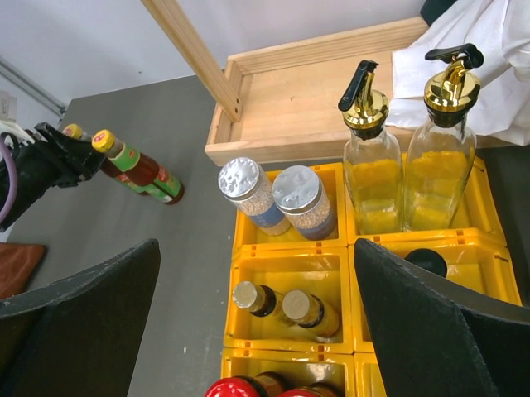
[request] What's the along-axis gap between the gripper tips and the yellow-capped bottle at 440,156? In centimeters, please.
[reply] 12.7 cm more.
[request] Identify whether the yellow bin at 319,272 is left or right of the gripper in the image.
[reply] I'm going with right.
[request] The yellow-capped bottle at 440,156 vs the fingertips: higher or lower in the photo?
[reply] In the photo, the yellow-capped bottle at 440,156 appears higher than the fingertips.
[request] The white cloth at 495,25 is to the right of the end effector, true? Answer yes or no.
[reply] Yes.
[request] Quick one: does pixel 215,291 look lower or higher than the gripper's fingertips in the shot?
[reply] In the shot, pixel 215,291 appears lower than the gripper's fingertips.
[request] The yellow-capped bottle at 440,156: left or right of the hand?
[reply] Looks like right.
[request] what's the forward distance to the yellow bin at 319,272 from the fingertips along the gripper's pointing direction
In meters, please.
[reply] The yellow bin at 319,272: 0.142 m.
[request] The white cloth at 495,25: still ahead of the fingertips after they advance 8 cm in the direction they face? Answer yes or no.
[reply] Yes.
